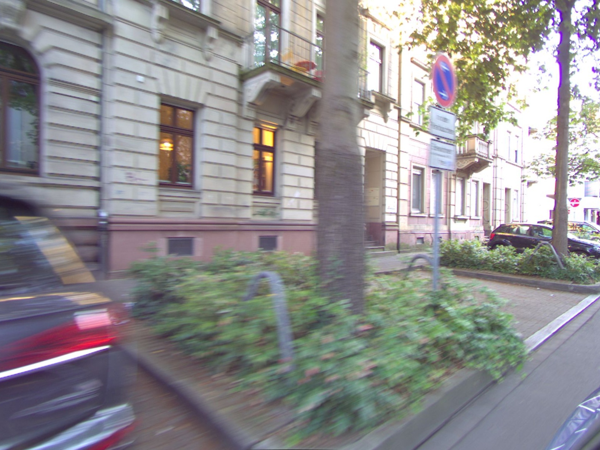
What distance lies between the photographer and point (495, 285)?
871cm

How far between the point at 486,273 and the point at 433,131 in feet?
22.7

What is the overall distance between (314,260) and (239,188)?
3095 mm

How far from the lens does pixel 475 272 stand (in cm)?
1029

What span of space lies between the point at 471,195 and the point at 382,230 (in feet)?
25.6

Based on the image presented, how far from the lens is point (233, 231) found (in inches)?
356

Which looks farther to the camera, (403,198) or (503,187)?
(503,187)

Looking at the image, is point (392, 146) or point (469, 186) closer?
point (392, 146)

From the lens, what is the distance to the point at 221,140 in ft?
28.9

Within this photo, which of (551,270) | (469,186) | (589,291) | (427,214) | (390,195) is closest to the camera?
(589,291)

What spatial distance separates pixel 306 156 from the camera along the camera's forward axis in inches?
431

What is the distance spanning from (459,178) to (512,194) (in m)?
8.35

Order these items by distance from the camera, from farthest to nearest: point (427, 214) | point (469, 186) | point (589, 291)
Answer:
point (469, 186) → point (427, 214) → point (589, 291)

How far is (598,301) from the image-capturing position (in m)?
7.46

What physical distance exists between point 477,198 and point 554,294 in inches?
530

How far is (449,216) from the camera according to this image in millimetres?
17613

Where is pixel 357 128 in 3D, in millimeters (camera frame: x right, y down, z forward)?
(524, -850, 3388)

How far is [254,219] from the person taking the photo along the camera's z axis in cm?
960

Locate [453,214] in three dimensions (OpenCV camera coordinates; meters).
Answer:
(7.25, -0.49, 17.73)

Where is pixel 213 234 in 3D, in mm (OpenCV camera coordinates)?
(-2019, 216, 8671)

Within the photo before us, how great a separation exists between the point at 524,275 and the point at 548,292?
4.01ft

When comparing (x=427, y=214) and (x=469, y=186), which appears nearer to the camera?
(x=427, y=214)

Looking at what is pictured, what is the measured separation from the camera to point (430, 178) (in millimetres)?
16309
